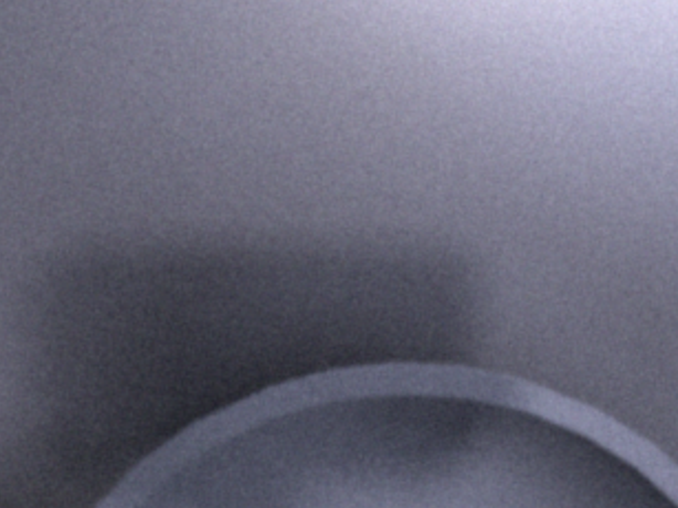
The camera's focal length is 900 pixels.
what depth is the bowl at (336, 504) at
4.5 inches
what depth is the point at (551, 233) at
4.2 inches
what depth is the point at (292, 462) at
4.4 inches
